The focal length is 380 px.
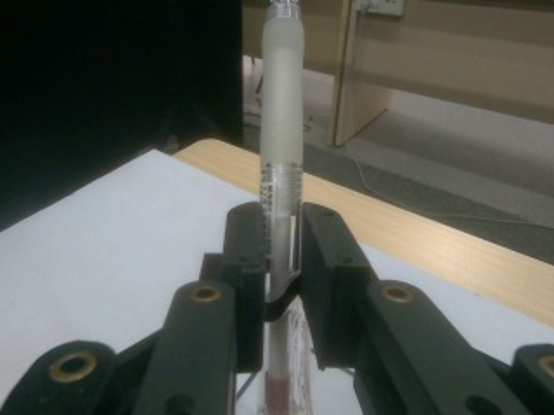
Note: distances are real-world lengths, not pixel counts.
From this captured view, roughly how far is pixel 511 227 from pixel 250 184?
1326mm

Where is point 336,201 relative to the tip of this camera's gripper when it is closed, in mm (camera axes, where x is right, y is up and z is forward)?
(69, 14, 333)

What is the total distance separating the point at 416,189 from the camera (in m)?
1.614

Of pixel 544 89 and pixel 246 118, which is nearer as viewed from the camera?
pixel 544 89

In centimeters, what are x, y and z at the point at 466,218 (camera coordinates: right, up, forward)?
(71.3, -4.3, 148.1)

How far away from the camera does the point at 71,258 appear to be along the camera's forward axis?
1.109 feet

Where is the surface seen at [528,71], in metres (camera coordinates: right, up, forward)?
(0.815, 0.442, 1.284)

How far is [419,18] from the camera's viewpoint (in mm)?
1374

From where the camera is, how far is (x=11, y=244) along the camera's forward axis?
34.9 cm

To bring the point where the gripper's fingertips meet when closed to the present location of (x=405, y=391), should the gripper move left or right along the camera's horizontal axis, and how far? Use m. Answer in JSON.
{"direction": "right", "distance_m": 0.018}

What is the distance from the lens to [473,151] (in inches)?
73.01

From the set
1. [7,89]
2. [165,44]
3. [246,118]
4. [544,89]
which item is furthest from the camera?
[246,118]

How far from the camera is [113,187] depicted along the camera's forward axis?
16.81 inches

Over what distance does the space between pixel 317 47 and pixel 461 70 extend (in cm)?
57.5

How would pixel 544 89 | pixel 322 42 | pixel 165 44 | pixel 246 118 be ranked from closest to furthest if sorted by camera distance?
pixel 165 44
pixel 544 89
pixel 322 42
pixel 246 118

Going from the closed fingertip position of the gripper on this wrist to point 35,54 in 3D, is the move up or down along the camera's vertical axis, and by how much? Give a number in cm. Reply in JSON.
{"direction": "up", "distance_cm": 30.8}

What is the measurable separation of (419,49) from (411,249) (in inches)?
50.50

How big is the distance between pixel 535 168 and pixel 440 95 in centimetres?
63.5

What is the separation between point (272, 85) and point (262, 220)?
0.103ft

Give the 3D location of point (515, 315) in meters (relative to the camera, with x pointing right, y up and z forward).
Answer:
(0.182, -0.083, 0.304)

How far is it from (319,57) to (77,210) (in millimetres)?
1477

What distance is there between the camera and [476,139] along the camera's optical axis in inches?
76.91

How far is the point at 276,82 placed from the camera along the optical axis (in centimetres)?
8.7

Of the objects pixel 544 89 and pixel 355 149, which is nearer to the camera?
pixel 544 89

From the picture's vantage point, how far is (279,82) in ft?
0.285

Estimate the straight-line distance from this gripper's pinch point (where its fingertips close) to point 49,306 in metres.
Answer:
0.272

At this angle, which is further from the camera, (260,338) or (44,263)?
(44,263)
